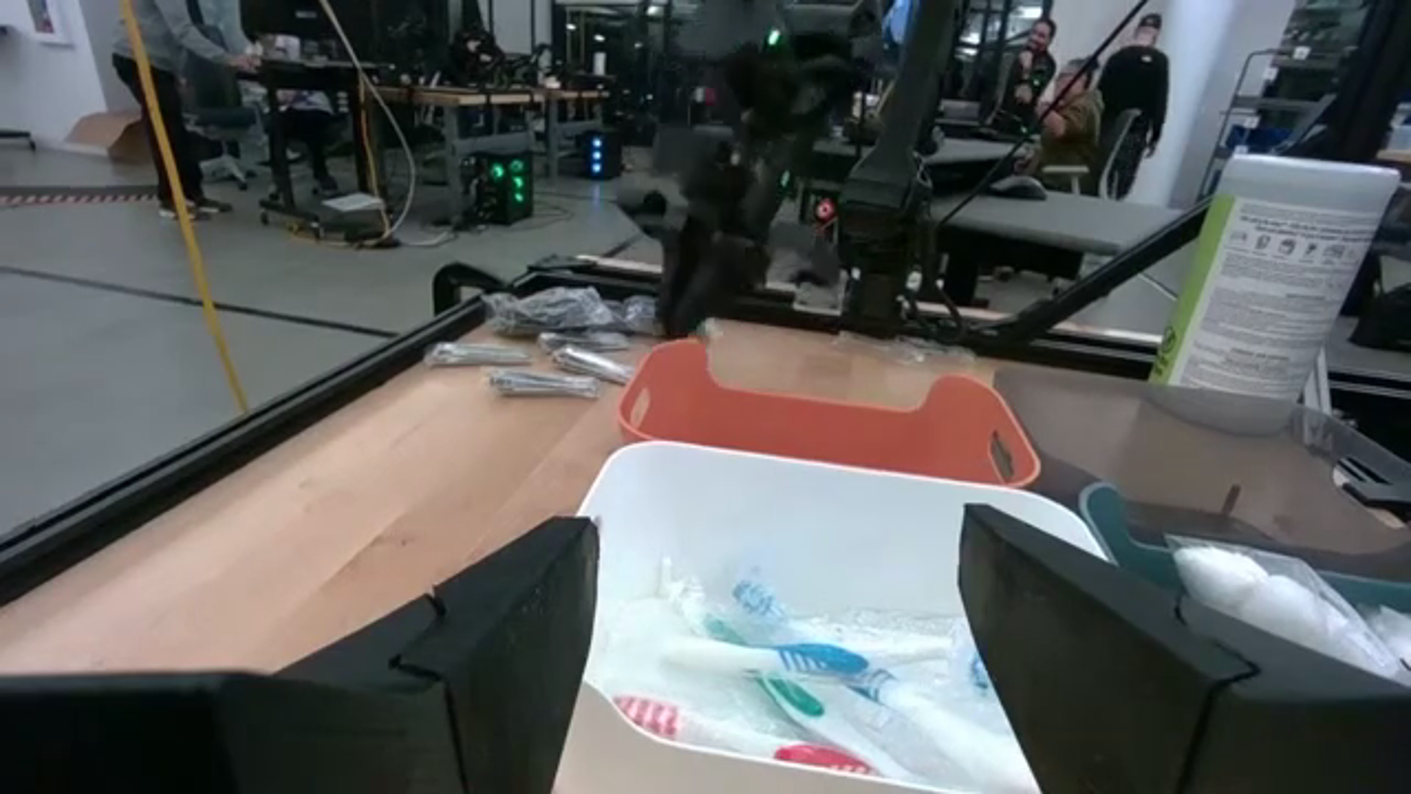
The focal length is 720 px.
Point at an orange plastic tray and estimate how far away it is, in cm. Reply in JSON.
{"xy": [953, 440], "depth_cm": 43.2}
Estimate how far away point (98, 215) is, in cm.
377.2
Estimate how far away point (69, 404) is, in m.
1.933
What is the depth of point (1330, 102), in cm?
57.4
